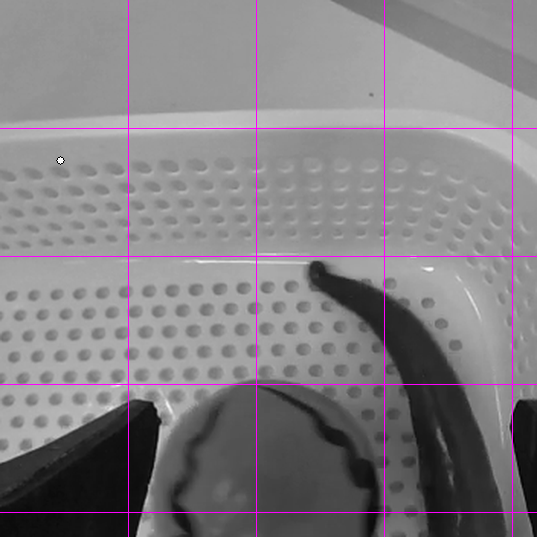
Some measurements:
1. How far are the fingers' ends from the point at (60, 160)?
17cm
